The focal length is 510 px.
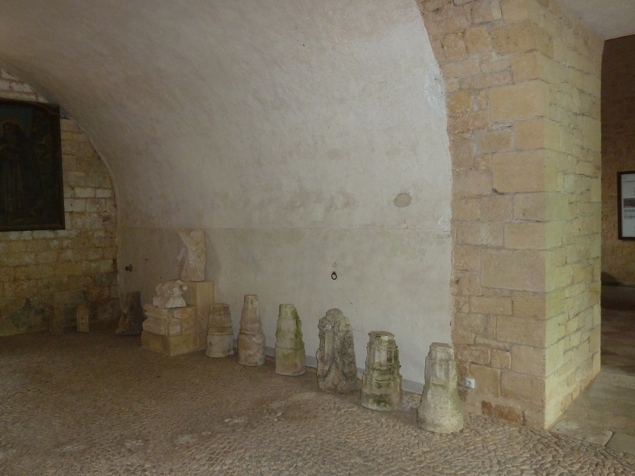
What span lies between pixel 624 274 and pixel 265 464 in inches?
347

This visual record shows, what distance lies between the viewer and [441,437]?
3648 millimetres

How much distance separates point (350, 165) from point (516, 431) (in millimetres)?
2611

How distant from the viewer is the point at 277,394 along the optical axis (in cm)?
456

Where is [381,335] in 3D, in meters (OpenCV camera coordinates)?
(0.52, 0.80, 4.18)

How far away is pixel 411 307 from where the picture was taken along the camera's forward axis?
4.44 meters

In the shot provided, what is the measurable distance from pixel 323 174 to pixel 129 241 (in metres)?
4.15

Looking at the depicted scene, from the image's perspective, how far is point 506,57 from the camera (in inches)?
140

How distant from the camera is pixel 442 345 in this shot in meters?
3.83

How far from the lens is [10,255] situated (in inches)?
276

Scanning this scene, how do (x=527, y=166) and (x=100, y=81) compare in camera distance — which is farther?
(x=100, y=81)

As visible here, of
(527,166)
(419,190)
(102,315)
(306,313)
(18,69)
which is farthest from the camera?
(102,315)

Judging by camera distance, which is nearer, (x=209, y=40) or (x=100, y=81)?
(x=209, y=40)

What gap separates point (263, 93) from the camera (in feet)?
16.3

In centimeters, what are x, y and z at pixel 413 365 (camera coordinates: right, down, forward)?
(84, 111, 447)

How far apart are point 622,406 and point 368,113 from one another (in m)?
3.13

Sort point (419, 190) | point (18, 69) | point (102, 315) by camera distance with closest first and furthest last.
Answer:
point (419, 190) < point (18, 69) < point (102, 315)

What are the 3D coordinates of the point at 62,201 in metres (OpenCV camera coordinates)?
(-3.78, -0.54, 7.42)

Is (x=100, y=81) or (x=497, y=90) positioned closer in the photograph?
(x=497, y=90)

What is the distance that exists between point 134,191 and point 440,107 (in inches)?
205

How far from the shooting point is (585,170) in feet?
14.2

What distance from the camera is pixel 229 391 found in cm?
465

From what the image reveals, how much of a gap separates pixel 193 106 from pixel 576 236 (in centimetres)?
410
